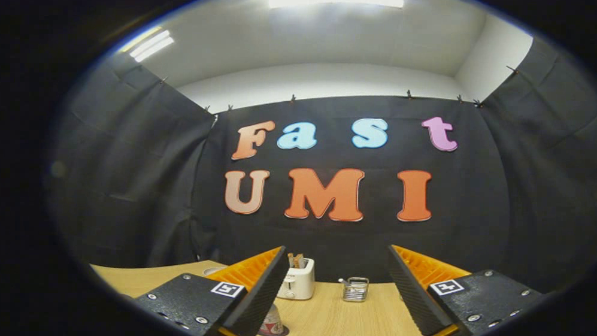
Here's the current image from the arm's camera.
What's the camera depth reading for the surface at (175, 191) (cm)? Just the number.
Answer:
101
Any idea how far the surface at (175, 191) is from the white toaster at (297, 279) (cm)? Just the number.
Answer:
90
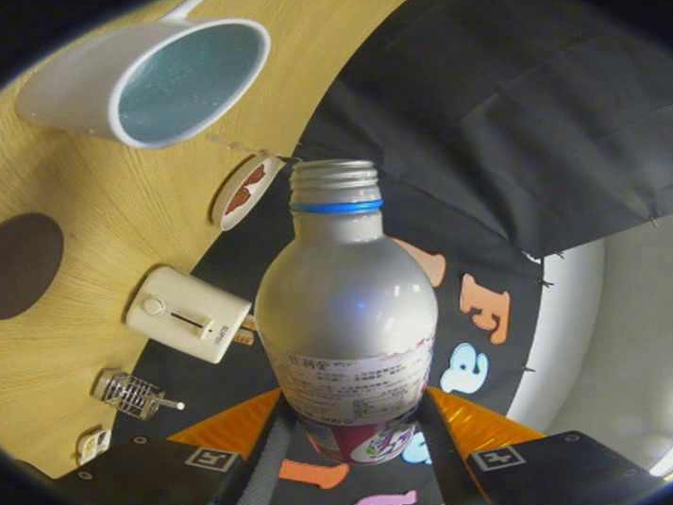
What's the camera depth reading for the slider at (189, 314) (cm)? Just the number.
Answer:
44
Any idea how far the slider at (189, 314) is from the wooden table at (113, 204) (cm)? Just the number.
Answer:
26
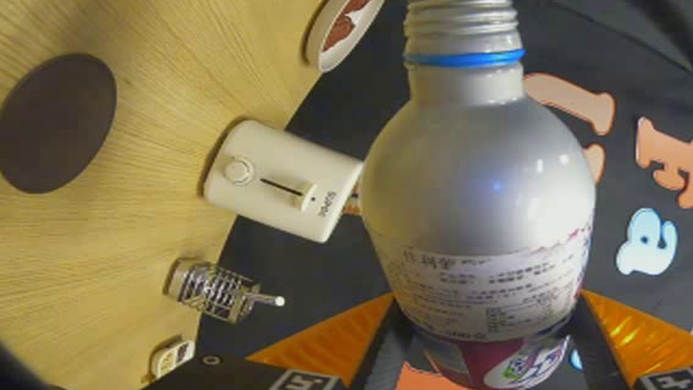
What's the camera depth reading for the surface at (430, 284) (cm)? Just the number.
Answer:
10
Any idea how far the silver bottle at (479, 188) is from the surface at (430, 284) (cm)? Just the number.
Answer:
4
